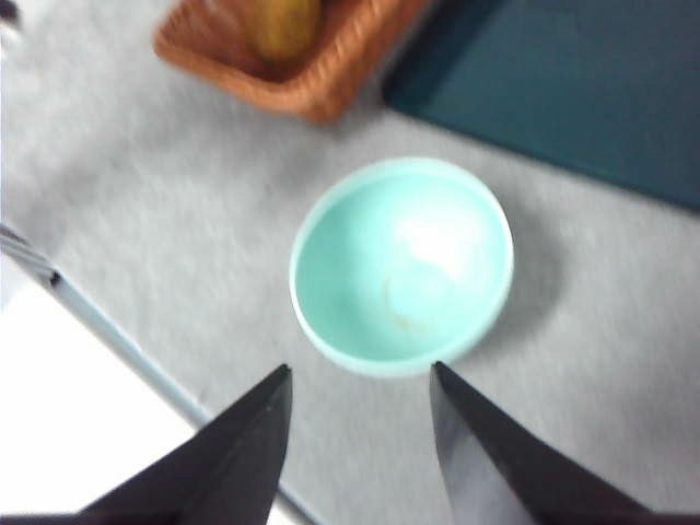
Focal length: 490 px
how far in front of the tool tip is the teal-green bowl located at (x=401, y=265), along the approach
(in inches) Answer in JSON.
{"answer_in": 7.4}
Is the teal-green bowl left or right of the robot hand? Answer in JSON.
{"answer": "right"}
